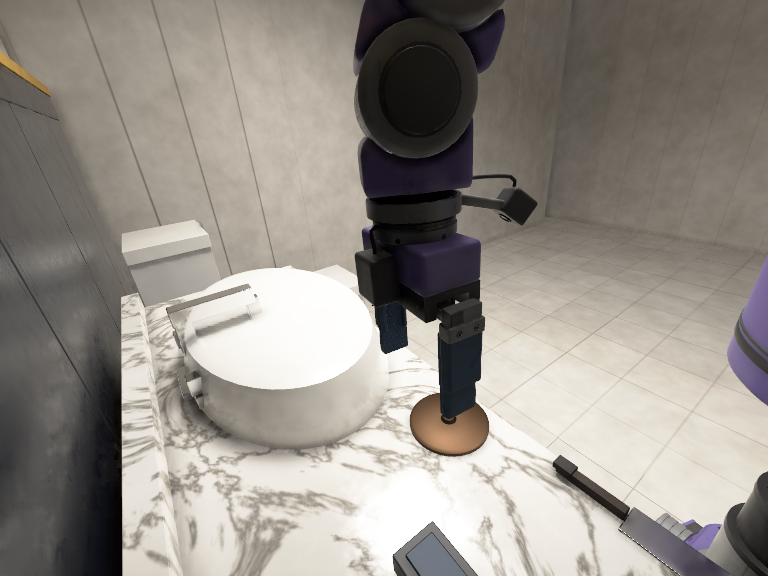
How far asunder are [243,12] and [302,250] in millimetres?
1435

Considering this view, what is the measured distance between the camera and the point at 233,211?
7.317 ft

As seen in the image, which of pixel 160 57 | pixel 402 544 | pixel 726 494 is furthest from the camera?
pixel 160 57

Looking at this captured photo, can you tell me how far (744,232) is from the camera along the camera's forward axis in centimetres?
310.9

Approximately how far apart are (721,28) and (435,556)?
440.3 centimetres

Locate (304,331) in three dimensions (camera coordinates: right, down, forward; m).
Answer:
(-0.177, 0.097, 0.768)

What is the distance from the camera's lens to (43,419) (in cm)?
48.0

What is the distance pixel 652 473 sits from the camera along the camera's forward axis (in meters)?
1.344

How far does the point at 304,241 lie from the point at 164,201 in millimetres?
906

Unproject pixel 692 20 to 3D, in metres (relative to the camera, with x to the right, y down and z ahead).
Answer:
(2.653, -2.301, 2.968)

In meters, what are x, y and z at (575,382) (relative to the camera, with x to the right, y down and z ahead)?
(1.008, 0.497, 1.816)

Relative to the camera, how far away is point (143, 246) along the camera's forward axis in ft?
4.701

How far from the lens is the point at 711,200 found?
3.223 m

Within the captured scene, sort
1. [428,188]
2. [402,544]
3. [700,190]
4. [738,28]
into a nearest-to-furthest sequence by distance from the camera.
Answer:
[428,188] → [402,544] → [738,28] → [700,190]

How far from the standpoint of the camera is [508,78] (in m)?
3.250

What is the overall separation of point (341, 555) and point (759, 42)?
4.396 meters

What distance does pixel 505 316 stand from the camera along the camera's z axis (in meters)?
2.451

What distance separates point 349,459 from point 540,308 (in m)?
2.256

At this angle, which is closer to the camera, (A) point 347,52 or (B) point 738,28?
(A) point 347,52

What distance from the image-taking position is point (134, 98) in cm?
178.4

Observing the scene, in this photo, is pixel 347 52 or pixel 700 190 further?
pixel 700 190

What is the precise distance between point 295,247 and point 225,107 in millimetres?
966
